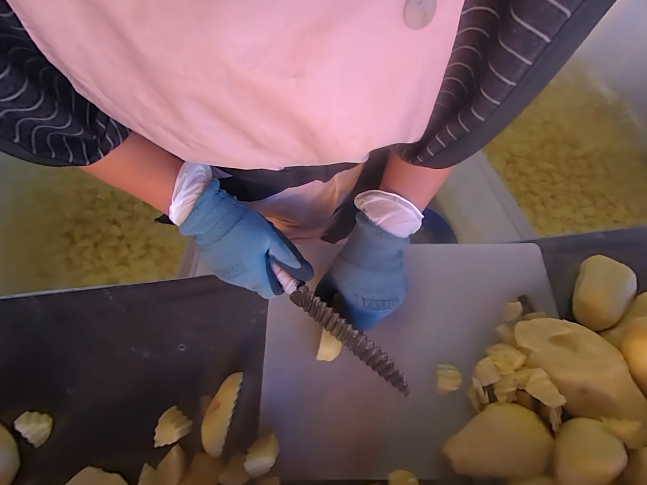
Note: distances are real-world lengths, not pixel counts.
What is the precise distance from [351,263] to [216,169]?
0.561ft

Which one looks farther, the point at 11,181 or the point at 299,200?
the point at 11,181

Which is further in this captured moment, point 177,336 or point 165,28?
point 177,336

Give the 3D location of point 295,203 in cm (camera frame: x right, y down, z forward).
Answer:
(-3.4, -4.8, 35.6)

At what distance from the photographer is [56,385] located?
1.112ft

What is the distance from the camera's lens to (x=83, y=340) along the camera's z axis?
14.20 inches

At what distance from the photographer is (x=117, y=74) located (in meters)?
0.16

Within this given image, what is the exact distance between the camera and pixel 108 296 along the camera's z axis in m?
0.38

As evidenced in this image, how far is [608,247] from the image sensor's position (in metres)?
0.37

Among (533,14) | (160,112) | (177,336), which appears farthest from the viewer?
(177,336)

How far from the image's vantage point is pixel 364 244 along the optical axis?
0.928 feet

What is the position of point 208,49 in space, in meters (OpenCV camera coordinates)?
(-0.057, -0.095, 0.142)

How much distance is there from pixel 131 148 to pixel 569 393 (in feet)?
1.56

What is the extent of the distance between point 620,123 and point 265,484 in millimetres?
1330

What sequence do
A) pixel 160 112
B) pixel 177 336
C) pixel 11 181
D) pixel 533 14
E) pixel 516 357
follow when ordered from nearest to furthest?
pixel 533 14
pixel 160 112
pixel 516 357
pixel 177 336
pixel 11 181

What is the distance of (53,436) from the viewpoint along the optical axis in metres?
0.32

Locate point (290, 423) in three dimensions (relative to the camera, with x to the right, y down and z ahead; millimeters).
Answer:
(-35, 193, 311)

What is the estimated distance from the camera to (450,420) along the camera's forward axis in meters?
0.30

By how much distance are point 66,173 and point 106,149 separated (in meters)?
0.82

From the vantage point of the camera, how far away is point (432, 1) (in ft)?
0.45

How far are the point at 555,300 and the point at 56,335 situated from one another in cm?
61.8

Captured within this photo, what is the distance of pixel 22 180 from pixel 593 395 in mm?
1258

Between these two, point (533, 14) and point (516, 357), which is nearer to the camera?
point (533, 14)
